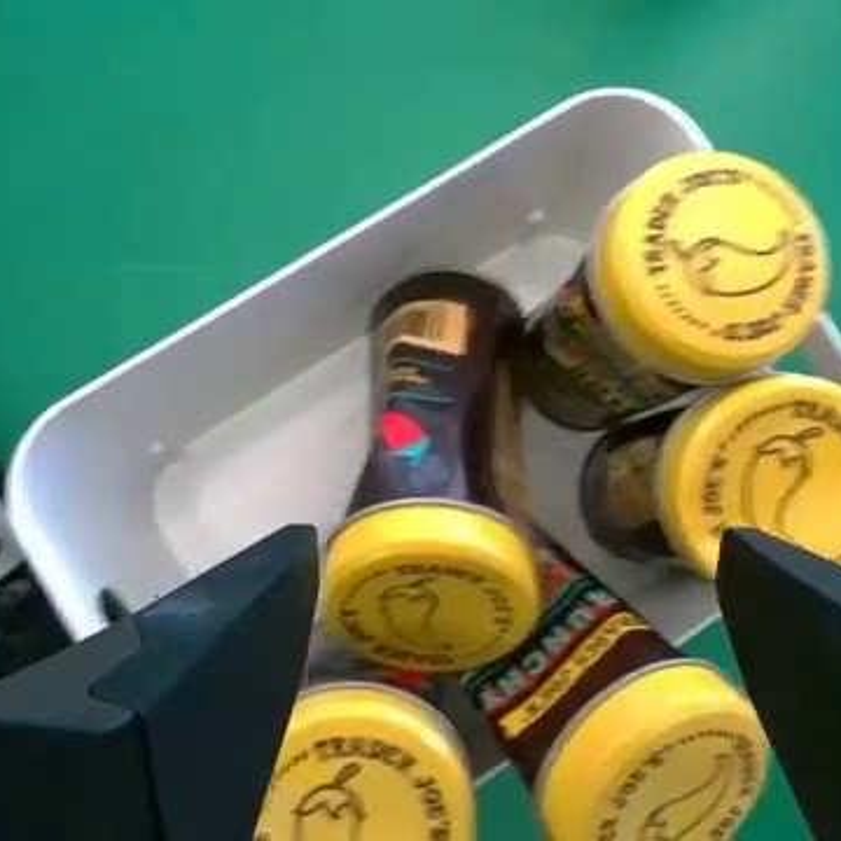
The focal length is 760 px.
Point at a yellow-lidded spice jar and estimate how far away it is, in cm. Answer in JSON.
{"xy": [687, 302], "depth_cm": 15.1}
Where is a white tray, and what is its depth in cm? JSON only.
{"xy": [199, 452], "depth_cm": 25.1}
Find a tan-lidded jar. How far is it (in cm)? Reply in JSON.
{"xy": [624, 725], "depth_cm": 14.2}
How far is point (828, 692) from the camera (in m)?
0.07
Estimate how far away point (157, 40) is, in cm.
26.7
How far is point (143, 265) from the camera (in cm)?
26.0
